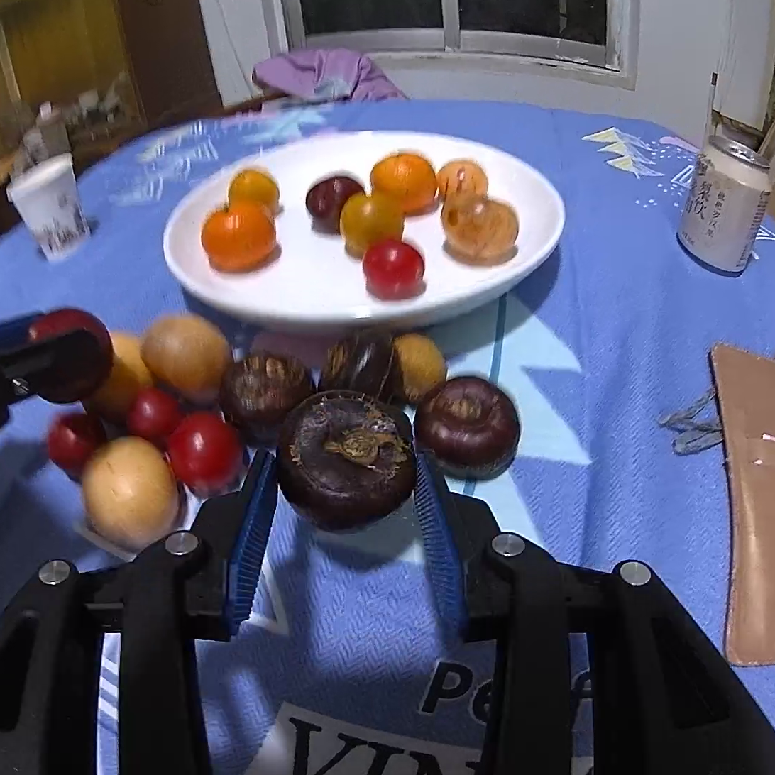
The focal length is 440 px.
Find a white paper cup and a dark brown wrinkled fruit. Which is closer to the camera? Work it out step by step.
White paper cup: at (46, 199), depth ~ 30.7 cm
Dark brown wrinkled fruit: at (345, 458), depth ~ 11.4 cm
Depths: 11.4 < 30.7
Answer: dark brown wrinkled fruit
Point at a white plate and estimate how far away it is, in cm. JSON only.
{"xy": [310, 288], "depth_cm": 24.6}
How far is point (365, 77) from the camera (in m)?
0.950
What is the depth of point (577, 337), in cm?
20.5
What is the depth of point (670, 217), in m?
0.286
